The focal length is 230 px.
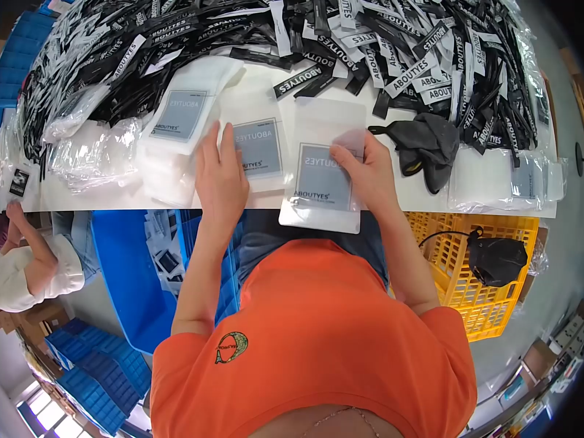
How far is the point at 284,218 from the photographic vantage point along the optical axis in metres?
0.334

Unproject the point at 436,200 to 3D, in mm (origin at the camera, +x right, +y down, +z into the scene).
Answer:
(279, -35, 365)

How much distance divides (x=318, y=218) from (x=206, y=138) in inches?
8.27

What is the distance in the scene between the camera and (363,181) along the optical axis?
0.299 m

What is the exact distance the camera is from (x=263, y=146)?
0.373 meters

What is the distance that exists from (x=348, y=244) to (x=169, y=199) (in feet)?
1.258

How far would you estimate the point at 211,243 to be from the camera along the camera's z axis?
0.332m

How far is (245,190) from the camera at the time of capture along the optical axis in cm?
33.8

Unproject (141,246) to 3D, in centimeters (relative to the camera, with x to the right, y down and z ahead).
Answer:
(-66.5, 12.3, 83.4)

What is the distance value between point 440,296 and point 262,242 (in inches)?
21.05

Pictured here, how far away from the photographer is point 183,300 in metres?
0.342

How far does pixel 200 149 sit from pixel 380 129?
30.0 cm

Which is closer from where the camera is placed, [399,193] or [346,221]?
[346,221]

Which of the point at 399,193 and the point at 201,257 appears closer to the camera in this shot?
the point at 201,257

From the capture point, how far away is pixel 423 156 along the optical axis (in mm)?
339

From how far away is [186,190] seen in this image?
384 millimetres

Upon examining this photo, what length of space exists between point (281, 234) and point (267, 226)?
0.128 feet

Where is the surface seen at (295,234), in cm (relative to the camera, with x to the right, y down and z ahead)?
(0.9, 3.5, 52.4)

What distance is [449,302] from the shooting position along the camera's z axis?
48.1 cm

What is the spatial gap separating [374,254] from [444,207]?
0.611ft
